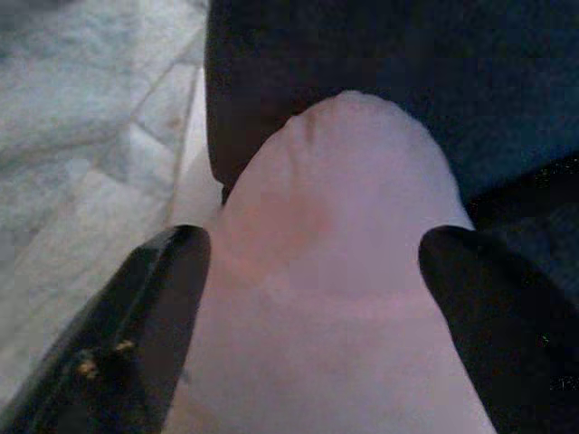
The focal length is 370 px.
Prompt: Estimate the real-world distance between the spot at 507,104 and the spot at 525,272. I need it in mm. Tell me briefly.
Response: Measured point to point, the spot at 507,104 and the spot at 525,272 are 149 mm apart.

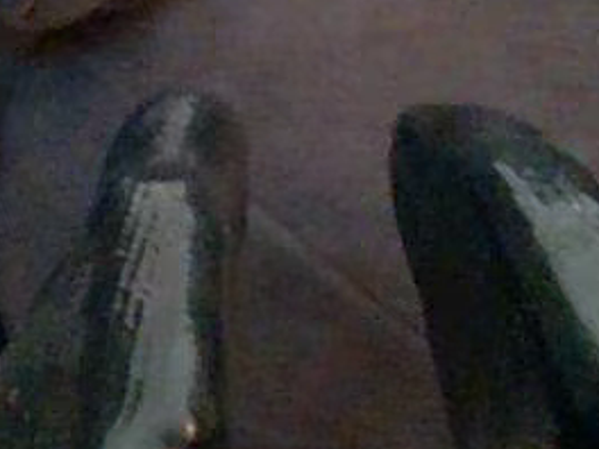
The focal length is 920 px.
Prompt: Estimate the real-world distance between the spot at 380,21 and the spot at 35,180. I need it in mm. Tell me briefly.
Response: Measured point to point, the spot at 380,21 and the spot at 35,180 are 114 mm apart.

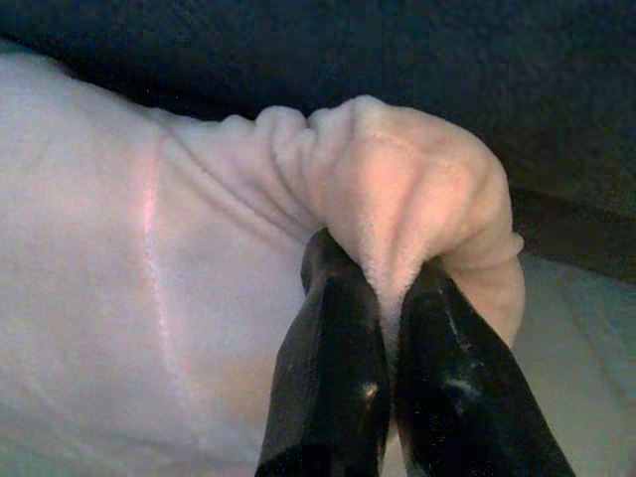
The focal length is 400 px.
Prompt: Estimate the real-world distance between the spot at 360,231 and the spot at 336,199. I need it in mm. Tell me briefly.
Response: Measured point to point, the spot at 360,231 and the spot at 336,199 are 10 mm apart.

